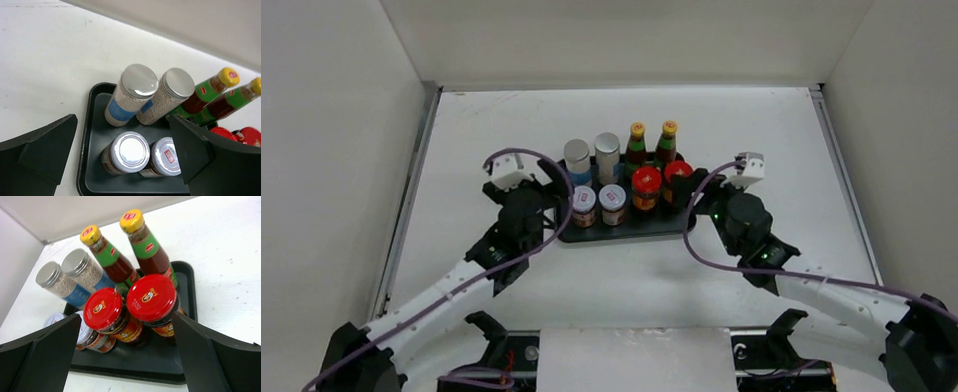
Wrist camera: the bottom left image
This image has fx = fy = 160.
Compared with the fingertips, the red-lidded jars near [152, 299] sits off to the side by 3.1cm to the right.
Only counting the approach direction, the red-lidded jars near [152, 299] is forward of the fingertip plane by 4.4cm.
